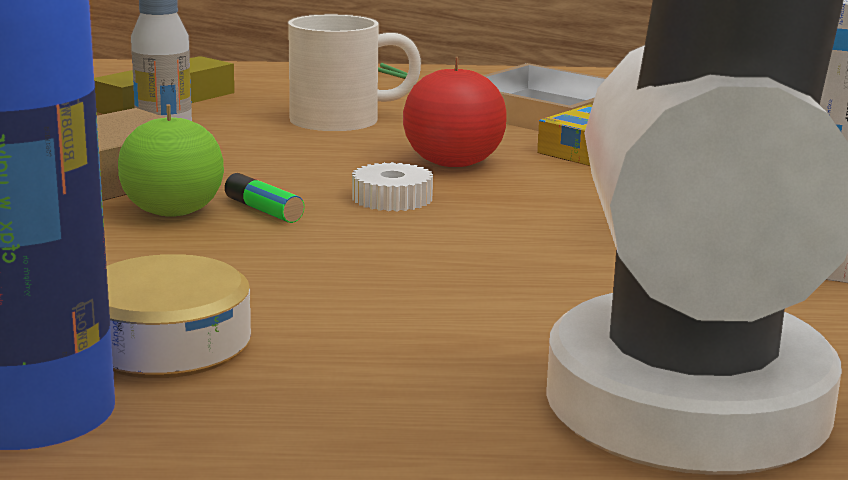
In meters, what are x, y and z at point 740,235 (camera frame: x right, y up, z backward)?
(0.128, 0.002, -0.525)

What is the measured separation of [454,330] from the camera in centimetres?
68.9

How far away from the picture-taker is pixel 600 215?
87.2 centimetres

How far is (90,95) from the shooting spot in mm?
542

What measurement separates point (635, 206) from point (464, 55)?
3.620 meters

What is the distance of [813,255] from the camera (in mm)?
527

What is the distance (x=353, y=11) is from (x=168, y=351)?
374.5cm

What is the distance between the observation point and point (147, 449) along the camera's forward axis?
22.17 inches

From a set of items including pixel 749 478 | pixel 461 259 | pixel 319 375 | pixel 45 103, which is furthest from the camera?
pixel 461 259

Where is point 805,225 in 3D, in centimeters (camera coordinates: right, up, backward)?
(15.4, 0.6, -52.3)

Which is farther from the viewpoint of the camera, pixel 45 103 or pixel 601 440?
pixel 601 440

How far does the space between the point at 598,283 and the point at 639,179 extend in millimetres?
245

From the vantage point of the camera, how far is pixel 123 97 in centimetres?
106.9

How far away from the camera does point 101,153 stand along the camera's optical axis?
865 mm

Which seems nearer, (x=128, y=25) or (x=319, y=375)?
(x=319, y=375)

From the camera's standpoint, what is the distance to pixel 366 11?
4.248 meters

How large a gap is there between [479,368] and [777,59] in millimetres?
219
